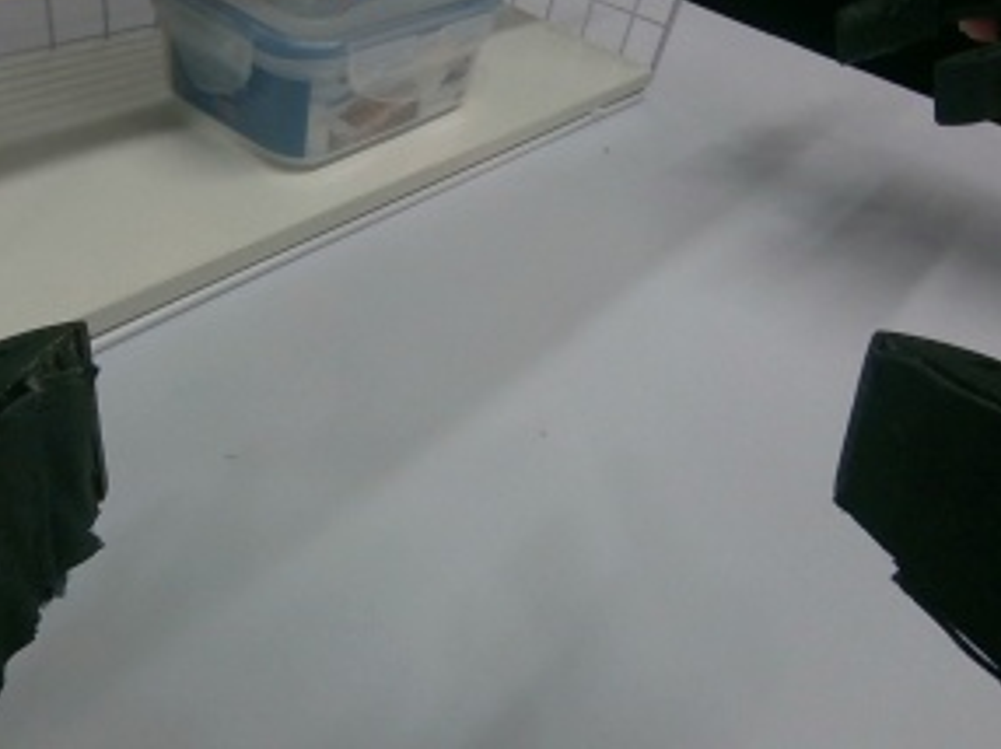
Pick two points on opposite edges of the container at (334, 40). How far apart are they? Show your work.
Actual span ≈ 13.8 cm
Edges: (168, 80), (506, 4)
Span in the image = √((506 - 168)² + (80 - 4)²) = 346 px
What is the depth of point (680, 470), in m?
0.222
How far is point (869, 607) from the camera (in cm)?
19.7
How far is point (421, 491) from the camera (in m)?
0.203
